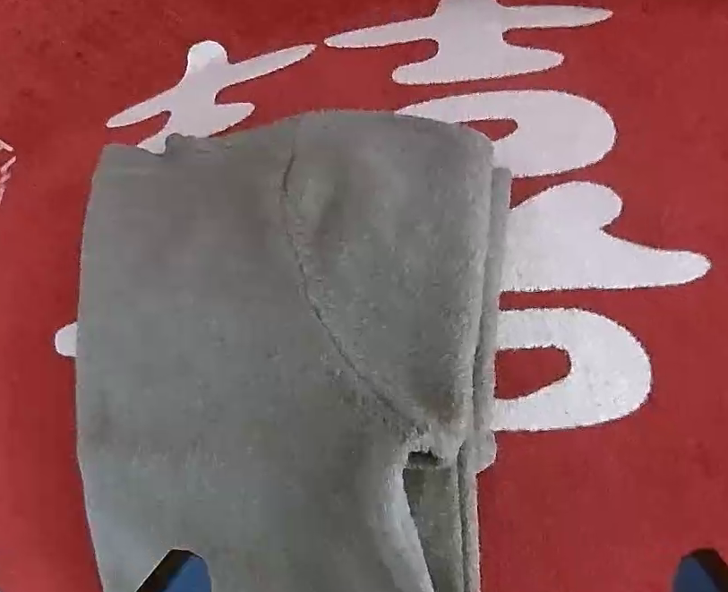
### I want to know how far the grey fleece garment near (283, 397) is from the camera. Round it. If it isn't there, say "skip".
Looks like 0.23 metres.

